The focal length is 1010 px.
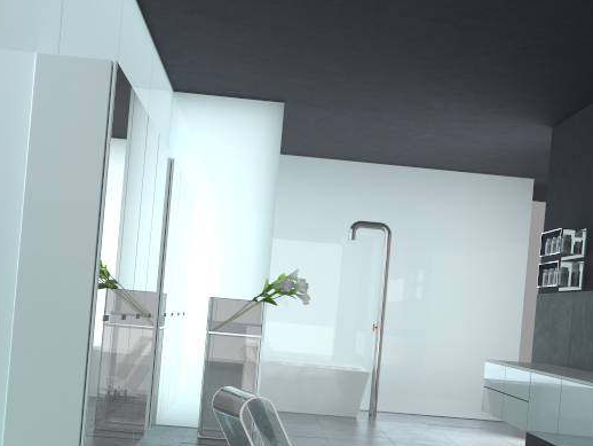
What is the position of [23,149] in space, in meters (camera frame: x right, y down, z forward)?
(-1.32, -0.35, 5.03)

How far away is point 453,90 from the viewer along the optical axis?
10.4 meters

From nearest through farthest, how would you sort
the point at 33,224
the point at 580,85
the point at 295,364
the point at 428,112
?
the point at 33,224 → the point at 580,85 → the point at 428,112 → the point at 295,364

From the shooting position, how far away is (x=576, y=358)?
32.5 ft

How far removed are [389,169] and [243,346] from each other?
569 cm

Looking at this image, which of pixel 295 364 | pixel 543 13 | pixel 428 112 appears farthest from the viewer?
pixel 295 364

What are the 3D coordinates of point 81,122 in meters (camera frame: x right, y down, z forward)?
(-1.06, -0.49, 5.13)

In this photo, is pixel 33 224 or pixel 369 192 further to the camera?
pixel 369 192

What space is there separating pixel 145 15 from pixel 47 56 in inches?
148

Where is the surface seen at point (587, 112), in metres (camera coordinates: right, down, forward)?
(3.01, -1.13, 10.51)

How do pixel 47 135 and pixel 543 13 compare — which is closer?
pixel 47 135

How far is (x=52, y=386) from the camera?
5.02m

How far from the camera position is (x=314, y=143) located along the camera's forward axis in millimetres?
14440

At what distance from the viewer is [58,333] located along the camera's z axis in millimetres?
5043

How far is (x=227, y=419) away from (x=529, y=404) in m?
3.41

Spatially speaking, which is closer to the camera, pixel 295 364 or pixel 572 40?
pixel 572 40

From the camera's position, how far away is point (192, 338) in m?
11.5

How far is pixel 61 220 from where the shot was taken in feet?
16.7

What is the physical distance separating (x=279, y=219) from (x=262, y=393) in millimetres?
2814

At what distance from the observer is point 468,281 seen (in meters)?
15.5

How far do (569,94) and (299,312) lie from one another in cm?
644

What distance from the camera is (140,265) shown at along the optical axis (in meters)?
6.69

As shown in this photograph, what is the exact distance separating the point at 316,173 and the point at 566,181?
525cm
